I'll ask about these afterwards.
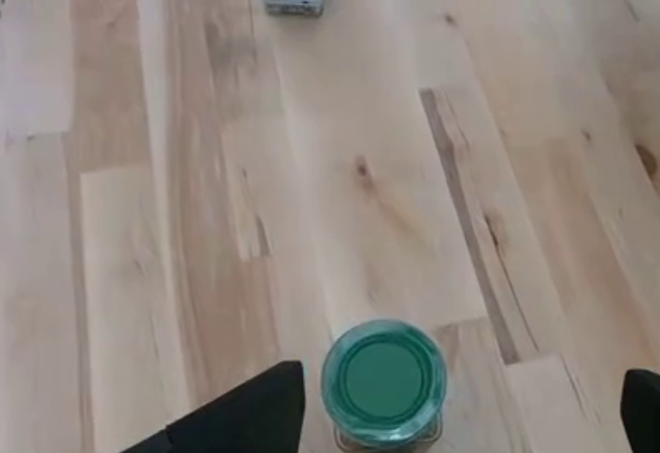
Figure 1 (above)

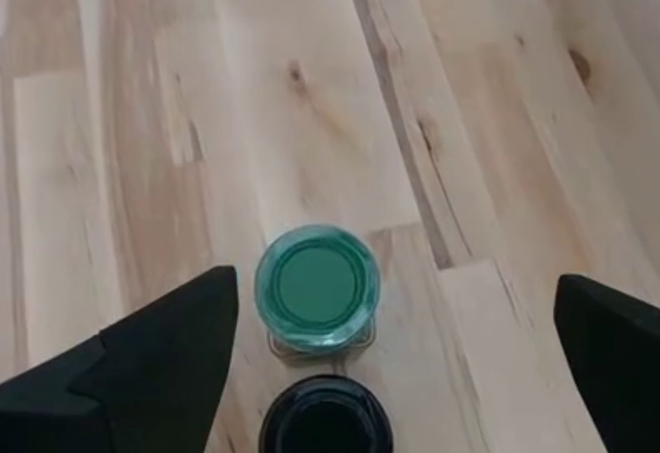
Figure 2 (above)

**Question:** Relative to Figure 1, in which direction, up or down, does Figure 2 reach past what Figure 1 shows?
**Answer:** down

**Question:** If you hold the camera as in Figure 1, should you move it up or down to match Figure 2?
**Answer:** down

